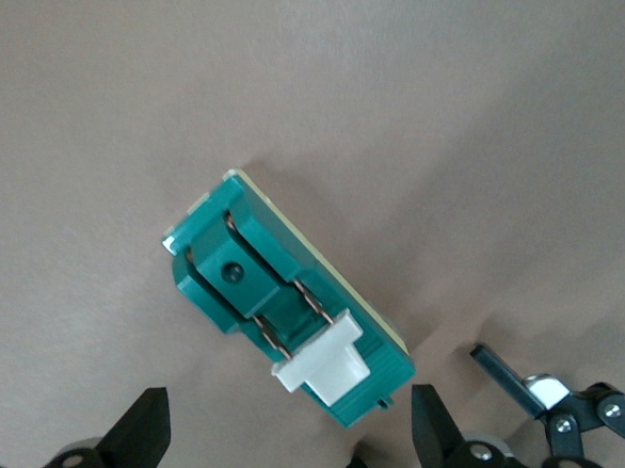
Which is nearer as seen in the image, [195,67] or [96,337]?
[195,67]

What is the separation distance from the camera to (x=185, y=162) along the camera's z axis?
0.633ft

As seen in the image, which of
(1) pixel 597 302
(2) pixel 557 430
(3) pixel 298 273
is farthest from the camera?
(1) pixel 597 302

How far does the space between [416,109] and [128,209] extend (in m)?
0.14

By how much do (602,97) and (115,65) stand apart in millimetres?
220

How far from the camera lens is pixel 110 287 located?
204 millimetres

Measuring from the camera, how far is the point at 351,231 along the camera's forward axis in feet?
0.65

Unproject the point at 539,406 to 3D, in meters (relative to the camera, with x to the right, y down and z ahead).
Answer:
(0.105, 0.080, 0.187)

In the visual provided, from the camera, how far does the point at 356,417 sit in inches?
7.19

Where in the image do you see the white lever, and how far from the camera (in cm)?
(326,370), 16.1 cm

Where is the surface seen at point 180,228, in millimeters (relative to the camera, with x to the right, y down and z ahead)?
(-56, -2, 176)

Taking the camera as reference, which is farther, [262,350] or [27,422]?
[27,422]

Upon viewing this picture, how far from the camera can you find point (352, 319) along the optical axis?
162 millimetres

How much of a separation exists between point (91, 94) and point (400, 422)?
0.22 m

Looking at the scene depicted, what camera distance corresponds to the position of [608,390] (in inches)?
7.25

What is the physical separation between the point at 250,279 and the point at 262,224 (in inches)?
0.83

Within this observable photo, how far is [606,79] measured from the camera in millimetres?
184

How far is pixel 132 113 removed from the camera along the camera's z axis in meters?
0.19
